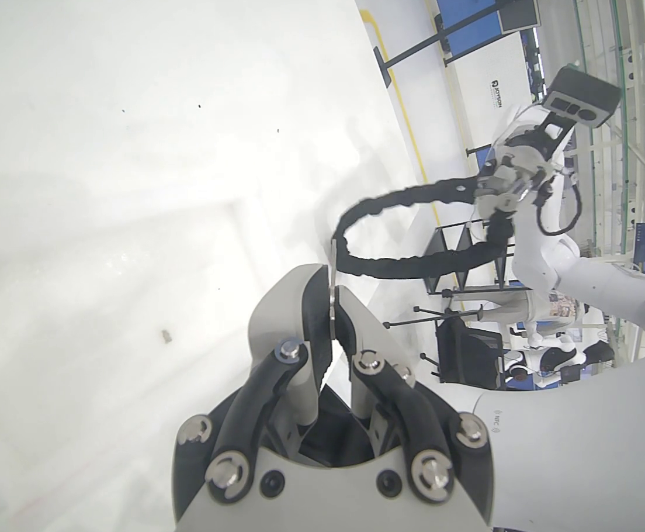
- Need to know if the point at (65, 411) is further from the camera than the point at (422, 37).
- no
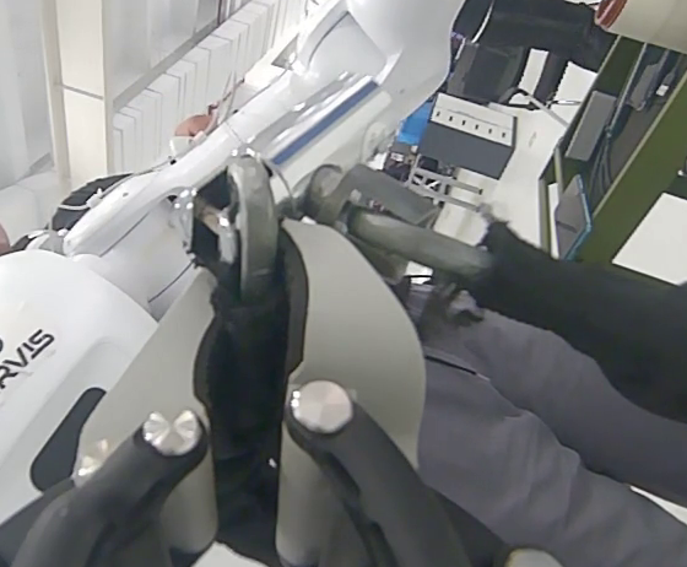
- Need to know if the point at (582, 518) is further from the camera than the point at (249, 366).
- yes
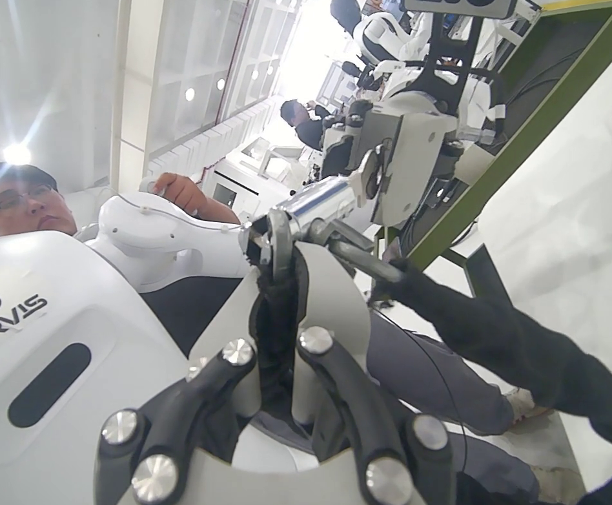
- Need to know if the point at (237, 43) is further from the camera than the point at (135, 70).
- yes
